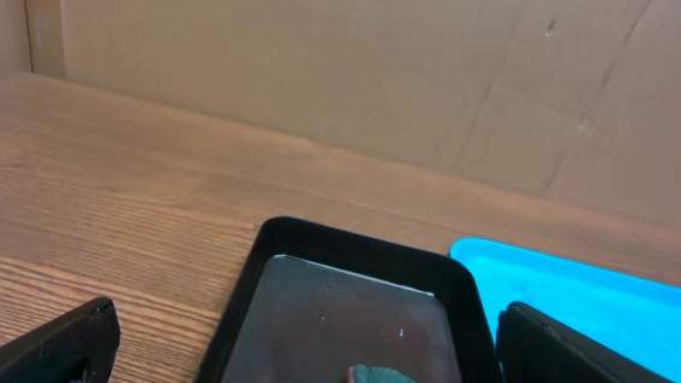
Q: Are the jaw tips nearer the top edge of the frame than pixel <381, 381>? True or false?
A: true
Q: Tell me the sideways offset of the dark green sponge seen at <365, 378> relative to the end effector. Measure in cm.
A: right: 3.6 cm
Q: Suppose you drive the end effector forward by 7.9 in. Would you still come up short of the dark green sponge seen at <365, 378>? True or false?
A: false
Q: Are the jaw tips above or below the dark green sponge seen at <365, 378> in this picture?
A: above
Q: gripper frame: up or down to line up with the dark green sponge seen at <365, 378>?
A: down
